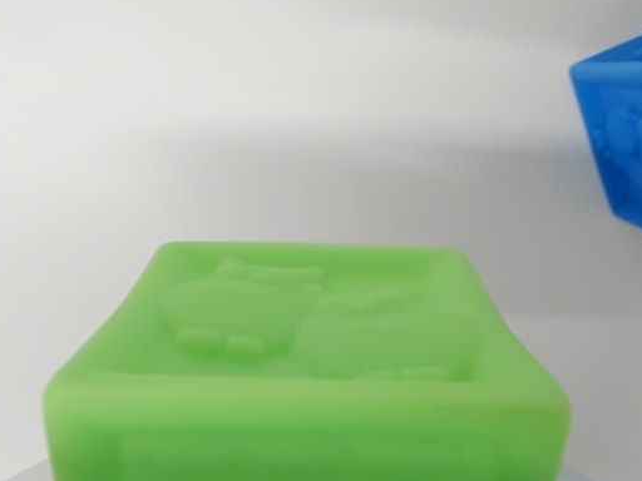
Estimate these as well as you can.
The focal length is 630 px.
How far from the camera would you say the surface at (304, 192) is? Roughly is fine.
Somewhere near 22 cm.
Find the distance between the surface at (637, 28) and the camera. Roughly is fine.
It's 20 cm away.
Guess how far the surface at (54, 43) is from the lens. Roughly is fine.
About 20 cm.
Depth estimate for the surface at (321, 178), please. Roughly is fine.
21 cm or so.
